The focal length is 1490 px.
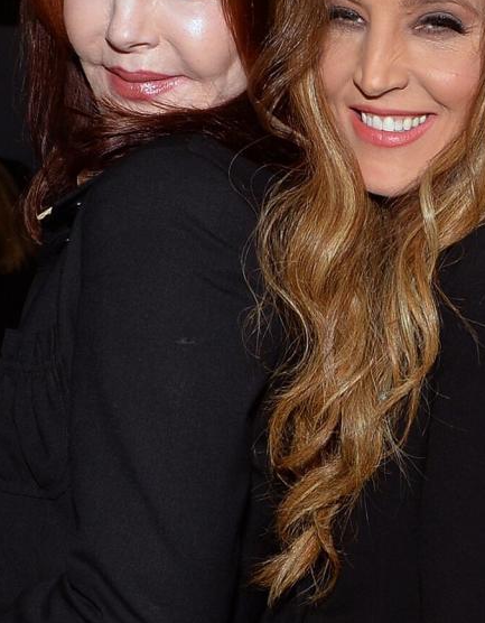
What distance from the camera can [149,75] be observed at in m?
1.38

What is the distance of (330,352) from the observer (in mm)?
1220

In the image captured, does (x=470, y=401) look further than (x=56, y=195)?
No

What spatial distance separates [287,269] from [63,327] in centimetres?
20

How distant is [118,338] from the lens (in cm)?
114

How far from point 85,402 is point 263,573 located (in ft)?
0.73

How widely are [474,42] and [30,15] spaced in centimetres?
51

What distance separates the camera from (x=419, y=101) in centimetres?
128

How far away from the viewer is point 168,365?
1133 millimetres

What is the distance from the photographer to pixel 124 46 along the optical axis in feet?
4.50

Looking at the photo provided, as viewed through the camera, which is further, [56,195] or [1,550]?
[56,195]

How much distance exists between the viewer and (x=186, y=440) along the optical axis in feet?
3.71

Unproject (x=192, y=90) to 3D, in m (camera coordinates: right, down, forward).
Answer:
(-0.05, -0.20, 1.38)

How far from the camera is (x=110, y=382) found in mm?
1136

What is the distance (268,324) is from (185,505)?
0.54ft

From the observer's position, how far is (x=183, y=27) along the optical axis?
1.36 m

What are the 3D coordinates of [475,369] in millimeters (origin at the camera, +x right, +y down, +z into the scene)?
(177, 44, 1124)

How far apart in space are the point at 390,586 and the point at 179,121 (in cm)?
45

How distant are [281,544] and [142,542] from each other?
171 millimetres

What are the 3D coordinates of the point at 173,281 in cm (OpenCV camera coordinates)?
(-5, -2, 114)
